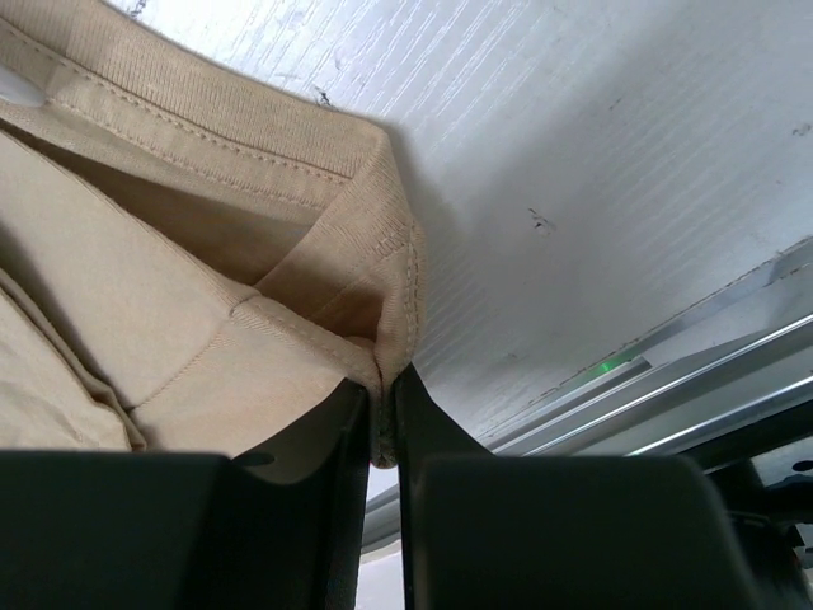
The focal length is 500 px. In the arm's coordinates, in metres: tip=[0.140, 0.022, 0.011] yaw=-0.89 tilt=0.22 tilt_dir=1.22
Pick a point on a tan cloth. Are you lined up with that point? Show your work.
Tan cloth: pixel (210, 231)
Spot straight below the gripper: (385, 368)
Gap right in the image ≈ -0.044 m
Gap up in the image ≈ 0.044 m
Image right, in the arm's axes = (cos(yaw), sin(yaw)) = (cos(-0.89), sin(-0.89)) = (0.629, -0.777)
Image up, in the arm's axes = (-sin(yaw), cos(yaw)) = (0.777, 0.629)
Move = gap right · image right + gap up · image up = -0.044 · (0.629, -0.777) + 0.044 · (0.777, 0.629) = (0.007, 0.062) m
Goal = tip + move = (0.140, 0.022) + (0.007, 0.062) = (0.147, 0.084) m
Length of the move = √(0.007² + 0.062²) = 0.062 m
Lined up (within 0.02 m)? 0.062 ≥ 0.02, so no
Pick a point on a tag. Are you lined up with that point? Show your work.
Tag: pixel (23, 98)
Spot straight below the gripper: (385, 368)
Gap right in the image ≈ -0.075 m
Gap up in the image ≈ 0.076 m
Image right, in the arm's axes = (cos(yaw), sin(yaw)) = (cos(-0.89), sin(-0.89)) = (0.629, -0.777)
Image up, in the arm's axes = (-sin(yaw), cos(yaw)) = (0.777, 0.629)
Move = gap right · image right + gap up · image up = -0.075 · (0.629, -0.777) + 0.076 · (0.777, 0.629) = (0.012, 0.106) m
Goal = tip + move = (0.140, 0.022) + (0.012, 0.106) = (0.152, 0.128) m
Length of the move = √(0.012² + 0.106²) = 0.107 m
Lined up (within 0.02 m)? 0.107 ≥ 0.02, so no
